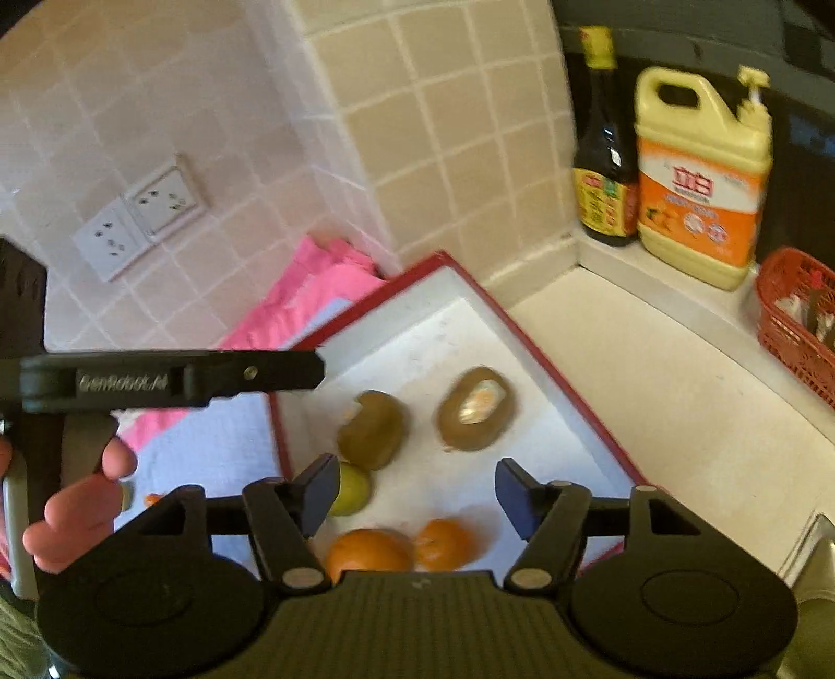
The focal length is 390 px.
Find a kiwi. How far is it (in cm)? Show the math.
Pixel: (465, 428)
Opposite edges: (452, 447), (501, 375)
Apparent size = sqrt((501 - 452)^2 + (447 - 375)^2) = 87 px
Physical size ≈ 6.5 cm
Distance from the camera = focal length * physical size / apparent size = 390 * 6.5 / 87 = 29.1 cm
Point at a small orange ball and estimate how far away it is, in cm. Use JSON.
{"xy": [444, 545], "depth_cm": 24.9}
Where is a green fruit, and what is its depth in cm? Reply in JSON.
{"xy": [355, 482], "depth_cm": 29.9}
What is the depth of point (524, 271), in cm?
44.9
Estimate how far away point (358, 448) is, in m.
0.301
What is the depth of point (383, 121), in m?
0.283
